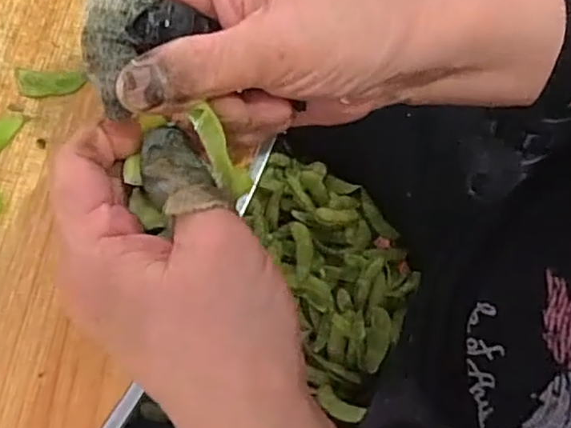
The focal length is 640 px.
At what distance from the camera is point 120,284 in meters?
0.20

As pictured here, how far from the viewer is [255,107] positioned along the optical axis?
231 millimetres

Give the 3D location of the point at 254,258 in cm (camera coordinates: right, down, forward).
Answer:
(-1.1, 1.4, 20.1)

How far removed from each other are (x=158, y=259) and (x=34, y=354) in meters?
0.09

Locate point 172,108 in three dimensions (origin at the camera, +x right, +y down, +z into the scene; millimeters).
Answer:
(-39, -36, 212)

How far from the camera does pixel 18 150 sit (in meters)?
0.27

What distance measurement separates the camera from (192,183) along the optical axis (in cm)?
21.5

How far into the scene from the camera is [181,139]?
22.5cm

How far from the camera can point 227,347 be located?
0.629 ft

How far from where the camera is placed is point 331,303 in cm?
49.2

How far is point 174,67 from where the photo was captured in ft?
0.68

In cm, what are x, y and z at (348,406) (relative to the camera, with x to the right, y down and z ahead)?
(4.2, 13.6, 47.1)

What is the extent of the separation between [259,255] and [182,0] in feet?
0.31

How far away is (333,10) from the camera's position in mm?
215

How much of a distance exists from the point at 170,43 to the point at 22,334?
138 mm
